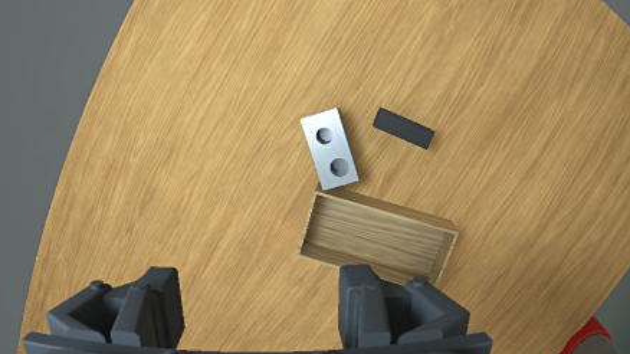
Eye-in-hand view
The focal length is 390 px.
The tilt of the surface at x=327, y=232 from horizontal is 0 deg.
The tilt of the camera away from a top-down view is 14 deg.
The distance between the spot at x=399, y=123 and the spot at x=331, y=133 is 83 millimetres.
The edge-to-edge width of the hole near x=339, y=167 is 21 millimetres.
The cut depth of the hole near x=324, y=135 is 33 millimetres.
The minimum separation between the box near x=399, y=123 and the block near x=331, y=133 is 32 millimetres.
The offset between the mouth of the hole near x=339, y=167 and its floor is 33 millimetres.
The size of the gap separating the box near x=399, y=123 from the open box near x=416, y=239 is 81 millimetres.
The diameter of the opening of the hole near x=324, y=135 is 19 millimetres.
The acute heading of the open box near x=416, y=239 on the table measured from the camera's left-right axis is 15 deg.
